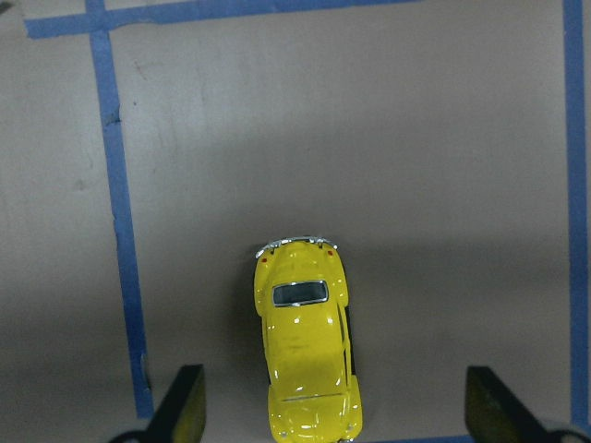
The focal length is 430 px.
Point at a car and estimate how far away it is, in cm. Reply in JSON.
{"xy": [300, 283], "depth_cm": 19.7}
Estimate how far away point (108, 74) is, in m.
0.22
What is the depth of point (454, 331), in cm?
22.7
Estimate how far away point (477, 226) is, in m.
0.22
